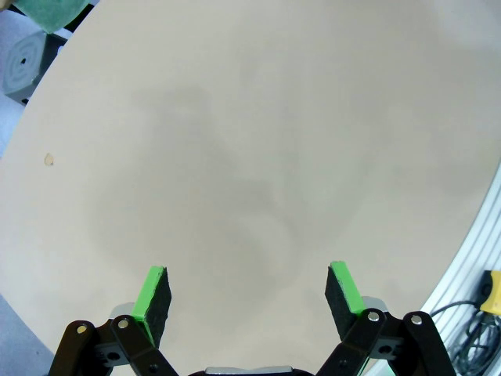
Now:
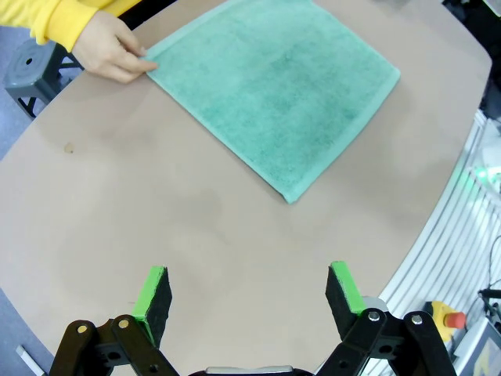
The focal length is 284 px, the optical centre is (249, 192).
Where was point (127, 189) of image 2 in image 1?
[117, 197]
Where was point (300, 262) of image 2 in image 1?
[339, 260]
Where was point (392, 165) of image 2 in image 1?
[446, 118]
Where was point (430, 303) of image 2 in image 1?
[488, 272]
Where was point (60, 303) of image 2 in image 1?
hidden
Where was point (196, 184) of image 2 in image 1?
[197, 178]
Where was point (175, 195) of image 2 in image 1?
[173, 196]
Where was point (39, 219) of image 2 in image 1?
[37, 244]
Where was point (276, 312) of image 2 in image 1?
[314, 321]
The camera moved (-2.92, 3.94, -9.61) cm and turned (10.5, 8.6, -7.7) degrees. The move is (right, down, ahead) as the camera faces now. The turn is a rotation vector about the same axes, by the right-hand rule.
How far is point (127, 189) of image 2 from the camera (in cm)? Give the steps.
Match in image 1: (117, 197)
Lens distortion: too large to triangulate
Estimated depth ≈ 36.9 cm
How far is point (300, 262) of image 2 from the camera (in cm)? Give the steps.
Match in image 1: (339, 260)
Lens distortion: too large to triangulate
Estimated depth ≈ 38.0 cm
